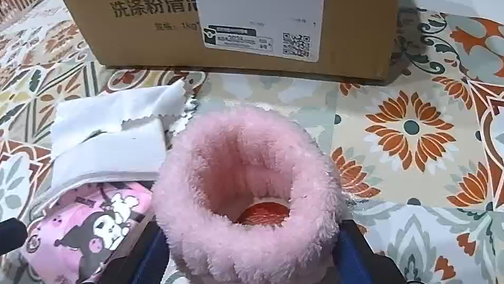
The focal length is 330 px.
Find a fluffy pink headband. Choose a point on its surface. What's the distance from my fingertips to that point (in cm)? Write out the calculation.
Where the fingertips would meet: at (252, 230), depth ~ 12.9 cm
Fluffy pink headband: at (231, 159), depth ~ 13.1 cm
Ahead = object depth - fingertip depth = 13.1 - 12.9 = 0.2 cm
Right of the fingertips ~ -0.8 cm
Down from the fingertips ~ -2.9 cm
Distance = sqrt(ahead**2 + right**2 + down**2) = sqrt(0.2**2 + (-0.8)**2 + (-2.9)**2) = 3.0 cm
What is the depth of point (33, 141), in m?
0.220
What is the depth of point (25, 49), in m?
0.342
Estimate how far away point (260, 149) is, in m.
0.126
